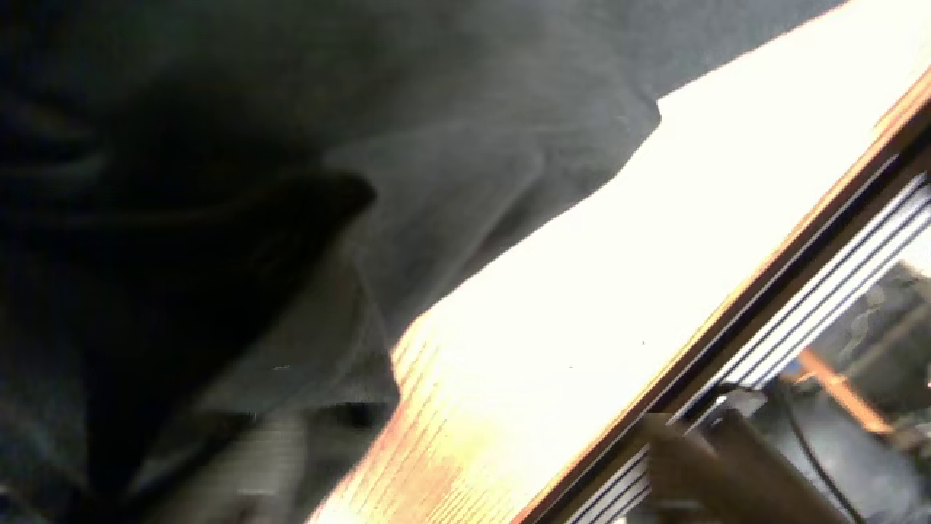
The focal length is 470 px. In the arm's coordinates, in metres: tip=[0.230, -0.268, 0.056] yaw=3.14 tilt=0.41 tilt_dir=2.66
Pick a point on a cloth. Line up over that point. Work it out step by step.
Cloth: pixel (282, 159)
Going straight down, the gripper lands at: (391, 263)
Offset right in the picture ≈ -0.022 m
Offset up in the picture ≈ 0.039 m
Picture right, in the arm's axes = (cos(yaw), sin(yaw)) = (cos(3.14), sin(3.14)) = (-1.000, 0.002)
Picture up, in the arm's axes = (-sin(yaw), cos(yaw)) = (-0.002, -1.000)
Move = offset right * picture right + offset up * picture up = -0.022 * (-1.000, 0.002) + 0.039 * (-0.002, -1.000) = (0.022, -0.039) m
Target = tip + move = (0.230, -0.268) + (0.022, -0.039) = (0.252, -0.307) m
Length of the move = sqrt(0.022^2 + (-0.039)^2) = 0.045 m
Lined up to begin with (within 0.02 m)? 0.045 >= 0.02, so no
